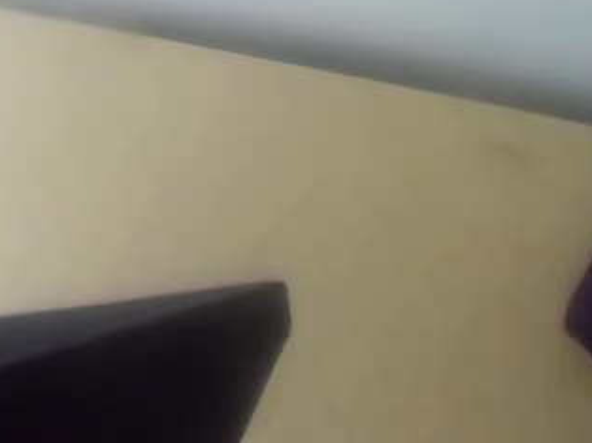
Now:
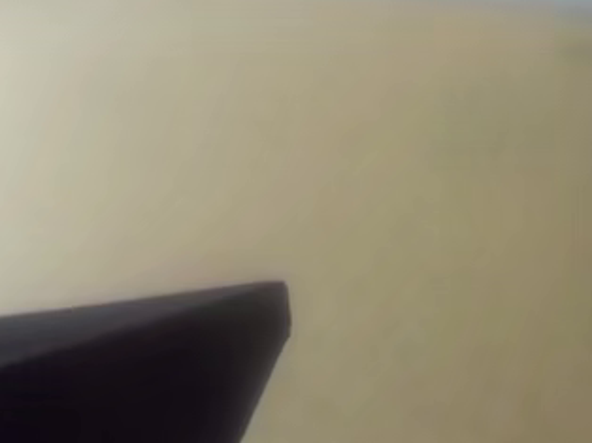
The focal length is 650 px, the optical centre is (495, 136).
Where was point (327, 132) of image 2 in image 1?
[242, 238]
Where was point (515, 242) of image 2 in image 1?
[413, 374]
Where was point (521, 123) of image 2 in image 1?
[431, 239]
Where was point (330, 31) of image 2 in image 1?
[252, 110]
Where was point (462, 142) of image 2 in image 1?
[371, 259]
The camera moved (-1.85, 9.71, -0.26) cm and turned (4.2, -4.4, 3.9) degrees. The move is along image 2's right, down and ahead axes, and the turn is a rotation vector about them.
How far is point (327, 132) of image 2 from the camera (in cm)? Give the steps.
Same point in image 1: (242, 238)
Lens distortion: too large to triangulate
Depth ~ 36.2 cm
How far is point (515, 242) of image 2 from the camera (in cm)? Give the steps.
Same point in image 1: (413, 374)
Lens distortion: too large to triangulate
Depth ~ 31.3 cm
